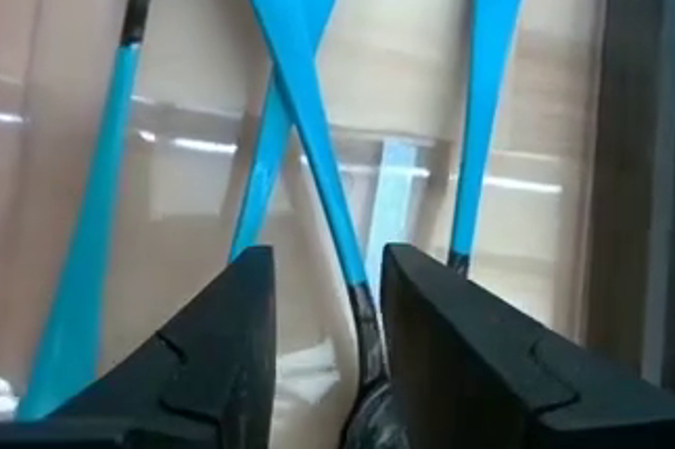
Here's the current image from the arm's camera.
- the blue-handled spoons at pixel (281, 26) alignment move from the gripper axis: Left: 1.0 centimeters, up: 3.3 centimeters
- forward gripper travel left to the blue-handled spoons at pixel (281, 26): 6.0 centimeters
